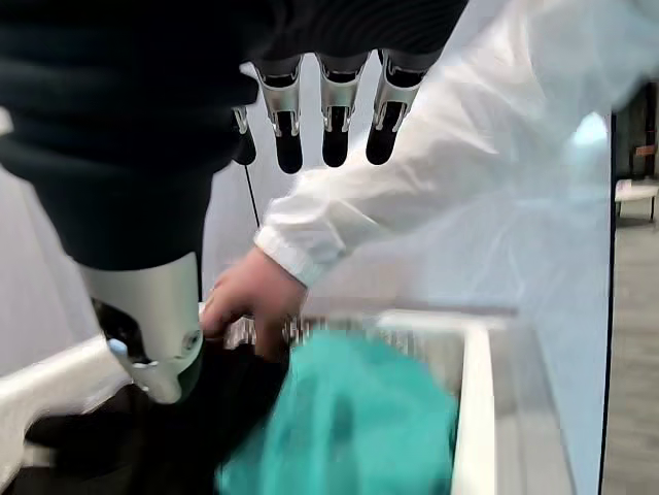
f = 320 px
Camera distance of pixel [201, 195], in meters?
0.07 m.
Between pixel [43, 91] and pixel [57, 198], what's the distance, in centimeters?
2 cm.
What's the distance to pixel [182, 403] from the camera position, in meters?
0.21 m.
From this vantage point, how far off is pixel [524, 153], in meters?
0.29 m.
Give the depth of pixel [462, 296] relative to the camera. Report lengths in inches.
22 in.
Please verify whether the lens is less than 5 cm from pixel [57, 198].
No.
